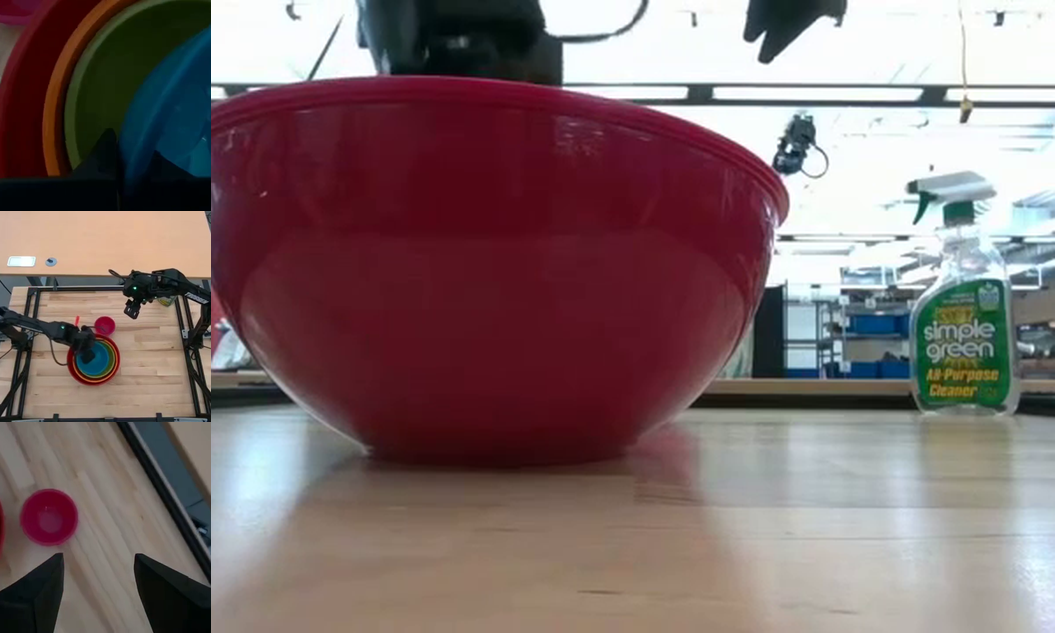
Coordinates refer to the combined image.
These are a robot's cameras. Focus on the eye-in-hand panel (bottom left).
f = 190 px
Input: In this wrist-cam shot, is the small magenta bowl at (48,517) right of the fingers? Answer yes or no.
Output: no
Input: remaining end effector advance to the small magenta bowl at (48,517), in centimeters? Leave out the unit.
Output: 31.5
